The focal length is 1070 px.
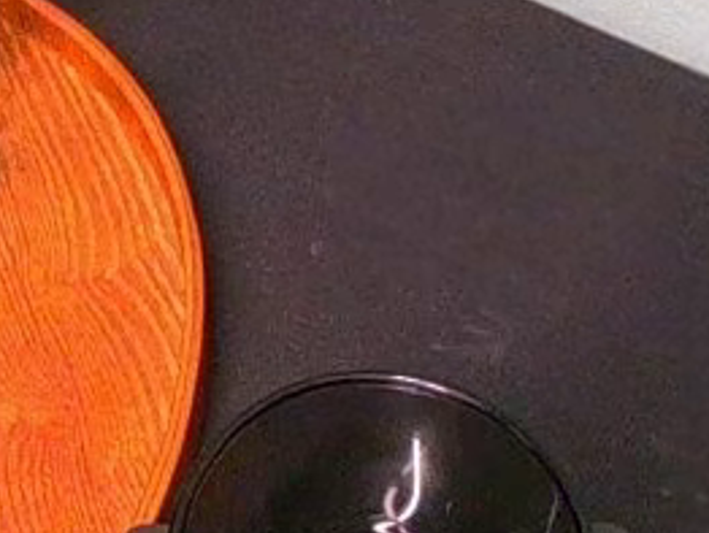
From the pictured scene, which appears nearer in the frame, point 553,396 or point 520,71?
point 553,396

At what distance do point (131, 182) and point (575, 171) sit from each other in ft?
0.410

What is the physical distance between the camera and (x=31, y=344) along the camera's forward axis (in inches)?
10.05

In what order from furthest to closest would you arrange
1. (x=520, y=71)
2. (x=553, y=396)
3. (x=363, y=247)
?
(x=520, y=71) > (x=363, y=247) > (x=553, y=396)

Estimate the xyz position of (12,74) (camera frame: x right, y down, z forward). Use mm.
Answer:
(-104, -58, 320)

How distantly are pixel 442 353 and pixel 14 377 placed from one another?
10.2cm

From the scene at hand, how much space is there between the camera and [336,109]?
319mm

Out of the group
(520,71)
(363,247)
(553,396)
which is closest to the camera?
(553,396)

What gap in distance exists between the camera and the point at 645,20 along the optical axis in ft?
1.118

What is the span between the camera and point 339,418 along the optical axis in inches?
7.54

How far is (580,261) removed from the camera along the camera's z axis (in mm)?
283

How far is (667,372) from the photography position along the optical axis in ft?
0.853

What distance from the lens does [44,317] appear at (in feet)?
0.854

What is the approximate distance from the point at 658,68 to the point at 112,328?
0.192 meters

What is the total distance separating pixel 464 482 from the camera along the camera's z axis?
0.640 feet

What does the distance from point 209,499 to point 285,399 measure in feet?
0.070

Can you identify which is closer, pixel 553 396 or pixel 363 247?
pixel 553 396

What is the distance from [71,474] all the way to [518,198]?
5.55 inches

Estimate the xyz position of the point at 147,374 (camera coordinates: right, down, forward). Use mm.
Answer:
(-49, 25, 250)

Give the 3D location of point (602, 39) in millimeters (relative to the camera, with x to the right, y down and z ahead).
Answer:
(81, -75, 349)

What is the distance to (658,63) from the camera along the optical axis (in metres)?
0.341

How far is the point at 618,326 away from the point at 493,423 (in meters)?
0.094
